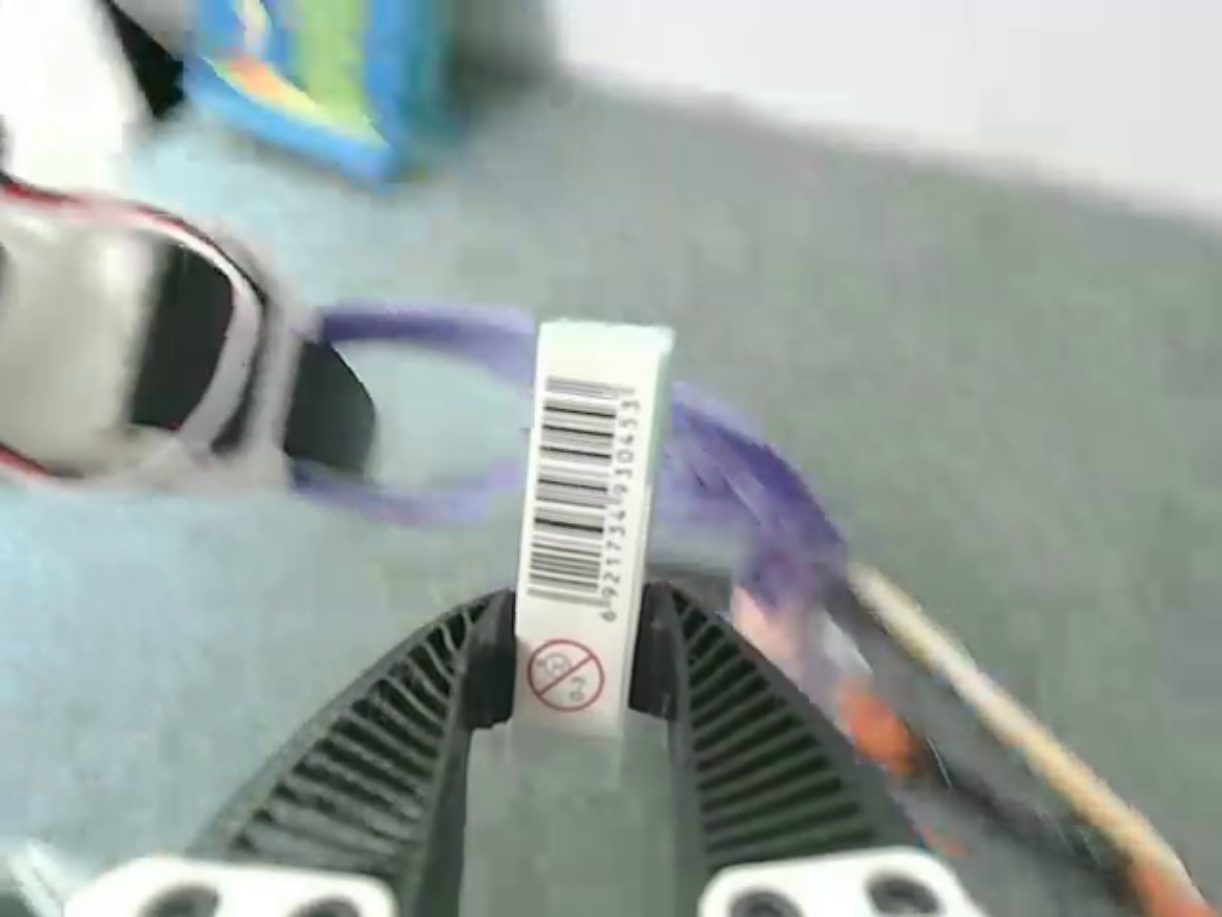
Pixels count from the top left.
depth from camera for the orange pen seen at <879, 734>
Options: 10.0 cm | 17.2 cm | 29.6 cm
29.6 cm
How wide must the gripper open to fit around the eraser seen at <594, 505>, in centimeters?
1.7 cm
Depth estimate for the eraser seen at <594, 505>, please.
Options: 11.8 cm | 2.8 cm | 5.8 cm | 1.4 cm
11.8 cm
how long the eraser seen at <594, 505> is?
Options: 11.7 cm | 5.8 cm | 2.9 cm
5.8 cm
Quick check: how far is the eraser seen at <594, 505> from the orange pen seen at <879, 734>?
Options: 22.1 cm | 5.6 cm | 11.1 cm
22.1 cm
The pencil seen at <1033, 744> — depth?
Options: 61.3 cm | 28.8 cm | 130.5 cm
28.8 cm
